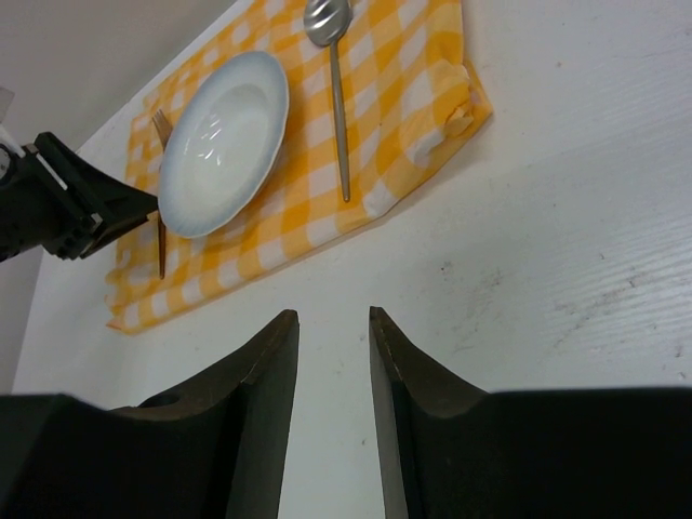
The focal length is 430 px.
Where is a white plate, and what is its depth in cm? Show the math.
Location: (227, 137)
Edge pixels: (179, 235), (269, 55)
Size in the image = √((269 - 179)² + (235 - 55)²) = 201 px
True size ≈ 17.6 cm
Distance = focal length × true size / size in the image = 430 × 17.6 / 201 = 37.7 cm
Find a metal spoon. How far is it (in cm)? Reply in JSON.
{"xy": [328, 16], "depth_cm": 36.6}
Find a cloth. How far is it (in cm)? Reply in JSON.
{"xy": [416, 103], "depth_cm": 25.8}
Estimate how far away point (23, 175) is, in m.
0.354
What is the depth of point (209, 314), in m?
0.388
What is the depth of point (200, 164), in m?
0.426
